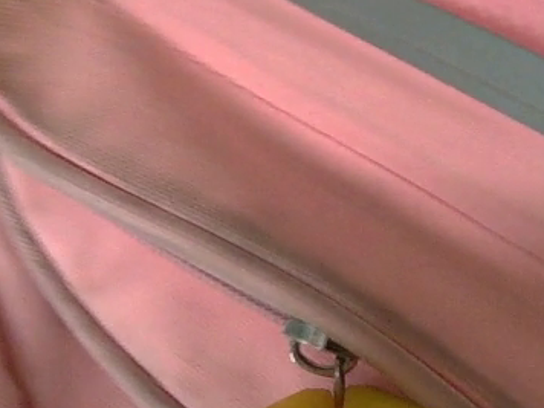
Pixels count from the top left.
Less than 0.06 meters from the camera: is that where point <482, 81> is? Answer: No.
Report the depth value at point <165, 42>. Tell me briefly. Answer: Point <165, 42> sits about 0.110 meters away.
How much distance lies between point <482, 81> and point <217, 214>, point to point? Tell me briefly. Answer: Roughly 0.047 meters in a straight line.
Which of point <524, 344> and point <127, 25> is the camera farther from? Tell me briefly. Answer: That would be point <127, 25>.
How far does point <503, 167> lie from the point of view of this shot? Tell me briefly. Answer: That's 0.091 meters.
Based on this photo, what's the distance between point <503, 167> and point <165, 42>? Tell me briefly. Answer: Roughly 0.063 meters.
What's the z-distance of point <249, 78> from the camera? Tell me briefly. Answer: Close to 0.104 meters.
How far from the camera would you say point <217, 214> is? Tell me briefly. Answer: It's roughly 0.101 meters from the lens.
